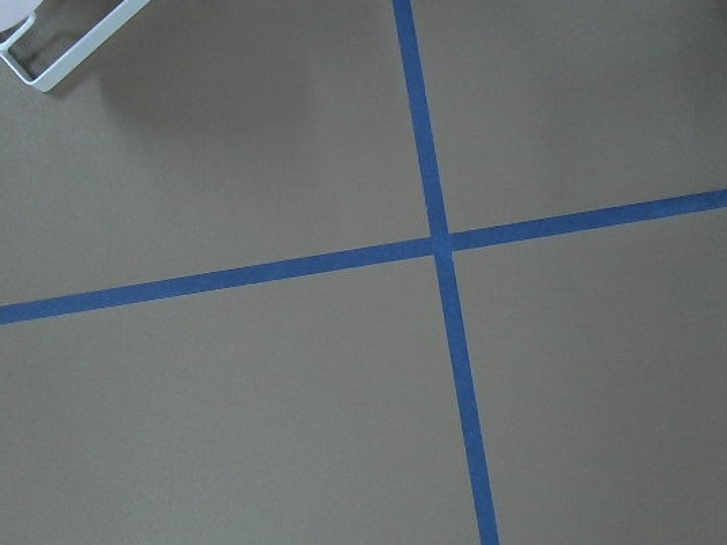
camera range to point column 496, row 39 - 34.2 centimeters
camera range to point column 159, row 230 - 35.2 centimeters
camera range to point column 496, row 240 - 34.1 centimeters
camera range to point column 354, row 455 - 34.5 centimeters
